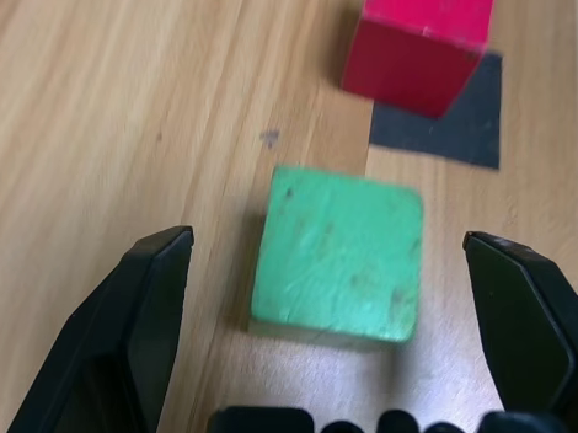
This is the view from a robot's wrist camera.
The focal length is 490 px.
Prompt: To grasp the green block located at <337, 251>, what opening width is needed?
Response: 42 millimetres

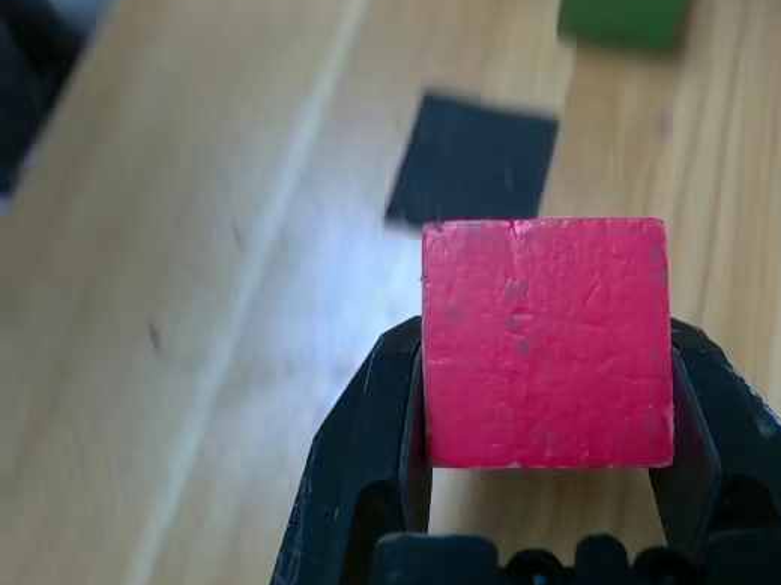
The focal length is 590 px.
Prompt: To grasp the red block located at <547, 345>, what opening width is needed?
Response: 42 millimetres

